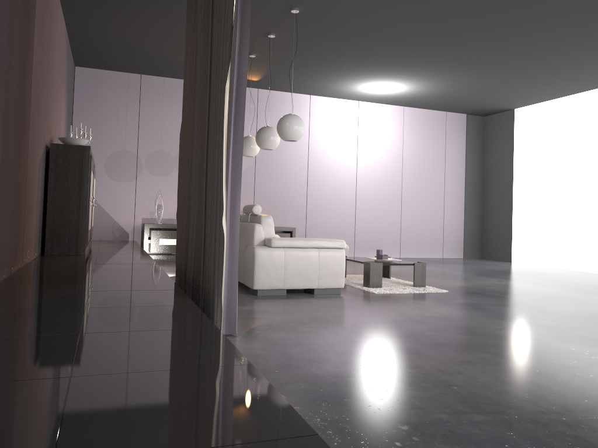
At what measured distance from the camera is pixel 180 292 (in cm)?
289

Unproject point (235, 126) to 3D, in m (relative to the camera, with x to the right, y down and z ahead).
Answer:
(-0.39, -0.44, 3.17)

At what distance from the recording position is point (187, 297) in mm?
2722

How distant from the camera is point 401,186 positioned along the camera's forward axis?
10.2 meters

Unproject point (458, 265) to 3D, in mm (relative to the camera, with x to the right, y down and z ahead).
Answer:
(2768, 1161, 8997)

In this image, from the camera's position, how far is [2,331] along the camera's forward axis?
6.08 feet

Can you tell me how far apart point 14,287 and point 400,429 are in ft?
7.30

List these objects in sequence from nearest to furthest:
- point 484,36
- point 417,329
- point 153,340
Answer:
point 153,340 → point 417,329 → point 484,36

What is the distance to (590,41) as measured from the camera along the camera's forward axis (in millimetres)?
6282

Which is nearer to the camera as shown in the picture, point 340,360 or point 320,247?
point 340,360

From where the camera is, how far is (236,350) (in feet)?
5.58

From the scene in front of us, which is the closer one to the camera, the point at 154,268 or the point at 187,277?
the point at 187,277

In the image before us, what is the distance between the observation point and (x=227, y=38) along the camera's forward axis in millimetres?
2761

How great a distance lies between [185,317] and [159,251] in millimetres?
6178

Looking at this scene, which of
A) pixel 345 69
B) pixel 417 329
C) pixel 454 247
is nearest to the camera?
pixel 417 329

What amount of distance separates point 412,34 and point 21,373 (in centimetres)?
586

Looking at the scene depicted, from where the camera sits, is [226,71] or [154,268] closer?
[226,71]

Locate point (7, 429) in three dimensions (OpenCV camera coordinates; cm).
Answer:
(-59, 46, 104)

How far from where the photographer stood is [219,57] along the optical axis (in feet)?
9.78

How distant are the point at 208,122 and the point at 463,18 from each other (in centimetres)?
372

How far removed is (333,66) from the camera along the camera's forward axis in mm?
7685

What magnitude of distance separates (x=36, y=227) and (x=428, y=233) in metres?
7.64

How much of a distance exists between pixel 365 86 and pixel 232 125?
599 cm
